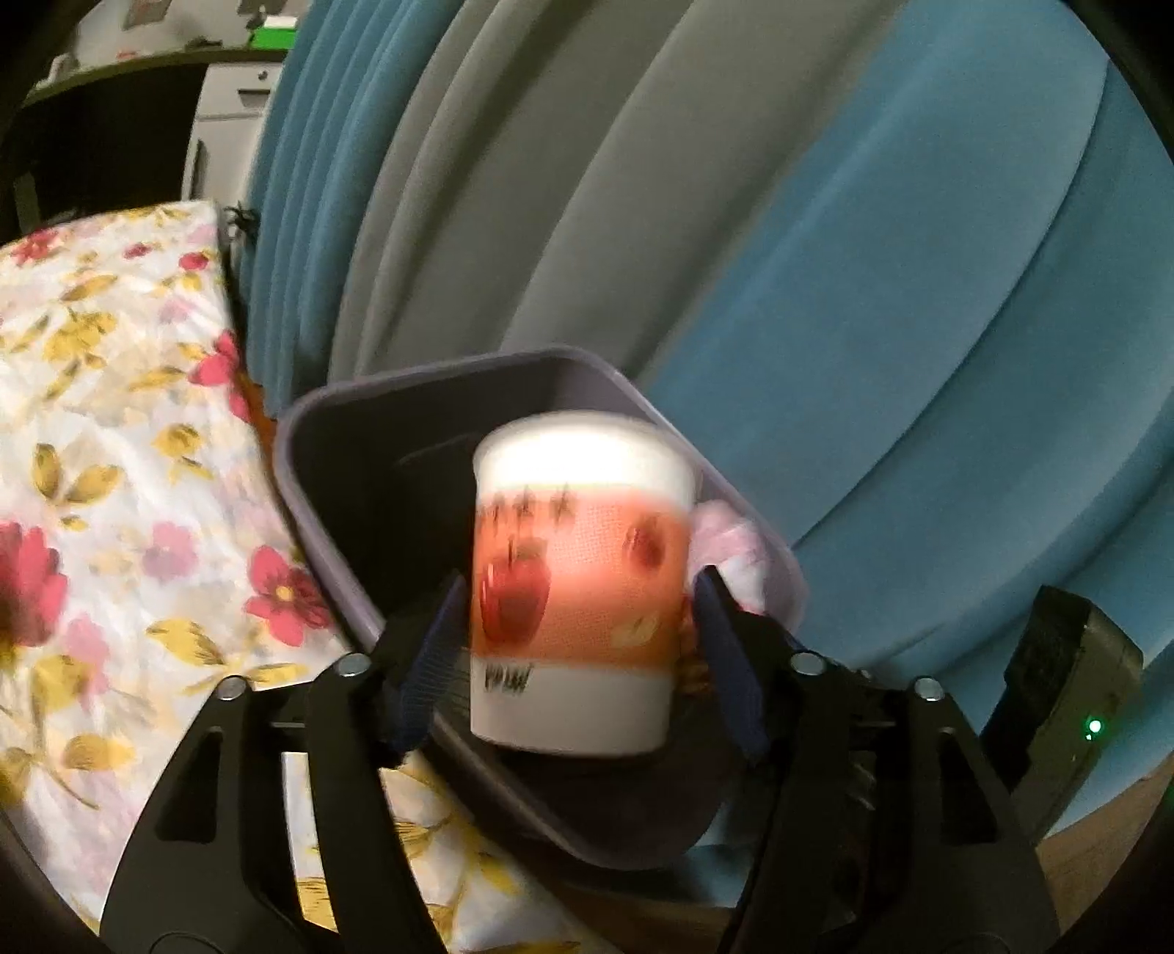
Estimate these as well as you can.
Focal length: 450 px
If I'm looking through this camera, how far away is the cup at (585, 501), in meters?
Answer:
0.10
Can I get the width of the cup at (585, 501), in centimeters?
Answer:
5
